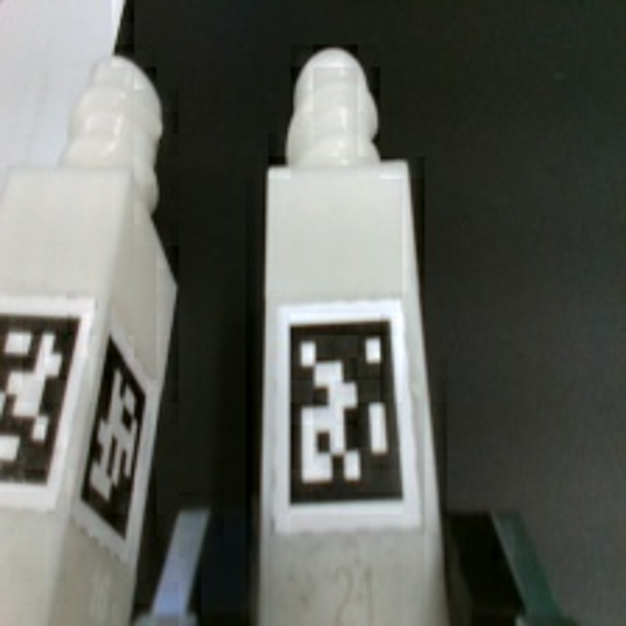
point column 57, row 518 distance from lens (cm): 7.9
depth gap point column 264, row 85 vs point column 454, row 319 (cm): 2.8
closer to viewer point column 65, row 593 vs point column 515, row 317: point column 65, row 593
